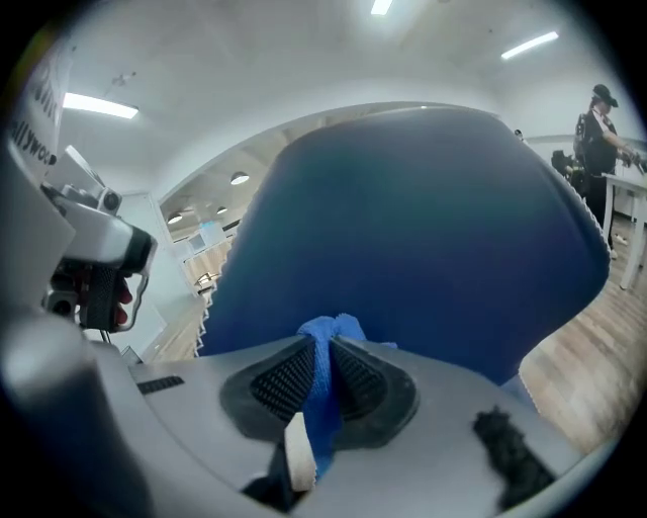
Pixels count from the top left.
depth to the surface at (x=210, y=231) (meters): 1.61
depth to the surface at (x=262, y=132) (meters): 1.83
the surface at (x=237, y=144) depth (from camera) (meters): 1.85
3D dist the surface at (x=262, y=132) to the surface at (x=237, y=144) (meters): 0.45
